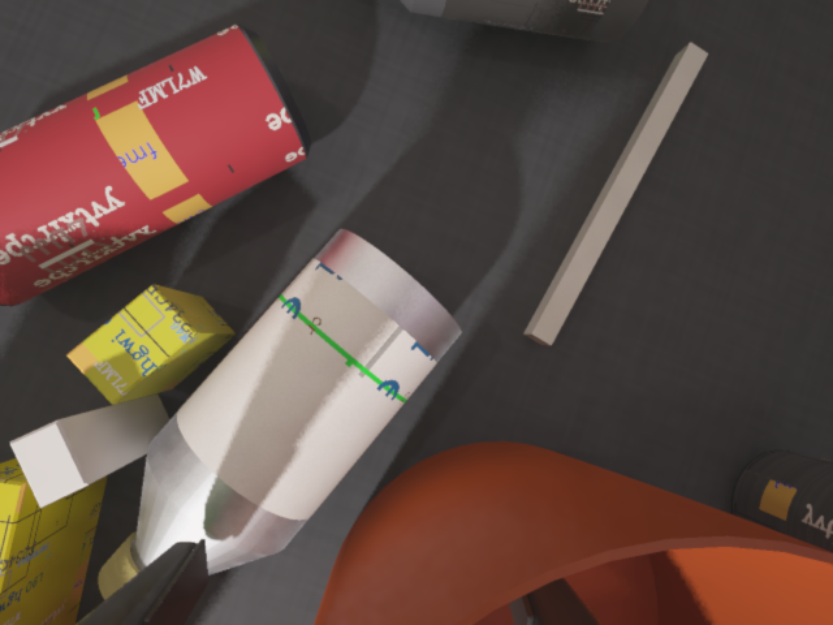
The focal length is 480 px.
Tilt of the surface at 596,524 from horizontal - 86 degrees
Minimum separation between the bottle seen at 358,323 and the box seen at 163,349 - 0.9 centimeters
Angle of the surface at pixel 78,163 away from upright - 78 degrees
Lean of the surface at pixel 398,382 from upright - 43 degrees
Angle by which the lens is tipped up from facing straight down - 7 degrees
